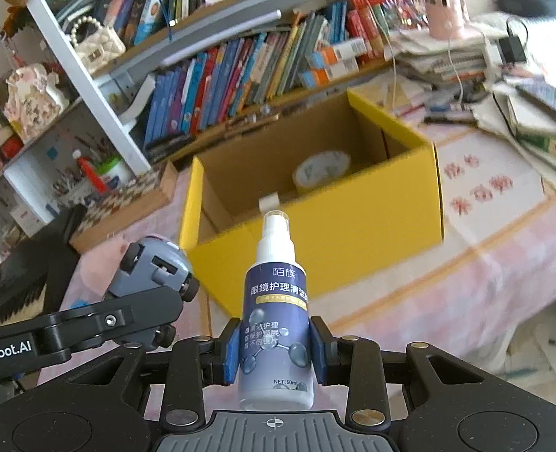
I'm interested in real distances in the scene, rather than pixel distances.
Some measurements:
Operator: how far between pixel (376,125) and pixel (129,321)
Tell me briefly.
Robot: Around 0.326 m.
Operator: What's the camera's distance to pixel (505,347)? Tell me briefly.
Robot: 0.631 m, roughly.
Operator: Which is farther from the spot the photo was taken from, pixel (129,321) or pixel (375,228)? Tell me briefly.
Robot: I think pixel (375,228).
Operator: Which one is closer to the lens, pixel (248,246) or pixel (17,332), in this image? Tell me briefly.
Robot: Pixel (17,332) is closer.
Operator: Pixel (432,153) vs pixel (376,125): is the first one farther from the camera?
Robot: nope
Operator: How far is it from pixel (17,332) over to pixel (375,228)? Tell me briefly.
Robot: I get 0.268 m.
